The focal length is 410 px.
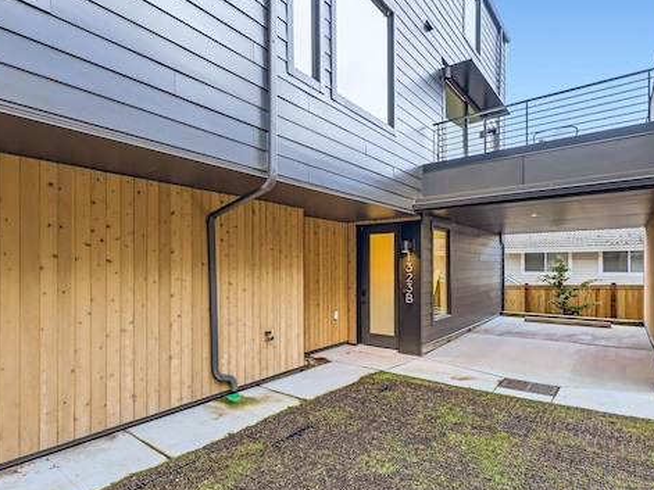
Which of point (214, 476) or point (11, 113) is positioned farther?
point (214, 476)

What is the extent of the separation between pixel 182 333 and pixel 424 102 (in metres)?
5.20

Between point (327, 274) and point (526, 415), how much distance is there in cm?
371

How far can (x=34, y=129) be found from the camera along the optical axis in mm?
2369

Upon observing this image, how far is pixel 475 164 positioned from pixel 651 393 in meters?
3.40

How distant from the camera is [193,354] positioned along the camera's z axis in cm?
414

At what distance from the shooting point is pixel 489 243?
1022cm

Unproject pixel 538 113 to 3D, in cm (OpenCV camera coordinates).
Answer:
(310, -194, 612)

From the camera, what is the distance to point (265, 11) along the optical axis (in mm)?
3618

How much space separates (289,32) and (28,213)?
2756 millimetres

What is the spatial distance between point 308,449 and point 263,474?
0.50 meters

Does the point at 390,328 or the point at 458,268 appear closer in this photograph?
the point at 390,328

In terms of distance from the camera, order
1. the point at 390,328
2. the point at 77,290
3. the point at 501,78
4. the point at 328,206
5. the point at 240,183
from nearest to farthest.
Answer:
the point at 77,290 → the point at 240,183 → the point at 328,206 → the point at 390,328 → the point at 501,78

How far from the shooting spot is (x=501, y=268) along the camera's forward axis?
37.1ft

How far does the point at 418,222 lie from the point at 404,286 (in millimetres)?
1046

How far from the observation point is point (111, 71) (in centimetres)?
250

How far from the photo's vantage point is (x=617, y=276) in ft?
50.9

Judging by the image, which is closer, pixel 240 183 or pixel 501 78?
pixel 240 183

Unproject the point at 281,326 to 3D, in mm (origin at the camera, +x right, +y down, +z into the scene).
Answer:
(-598, 1066, 5301)

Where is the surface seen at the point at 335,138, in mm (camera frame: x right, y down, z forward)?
(89, -1172, 4493)

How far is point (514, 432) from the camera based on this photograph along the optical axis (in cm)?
351

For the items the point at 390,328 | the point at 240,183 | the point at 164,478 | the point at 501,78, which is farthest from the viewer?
the point at 501,78

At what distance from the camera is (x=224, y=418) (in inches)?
150
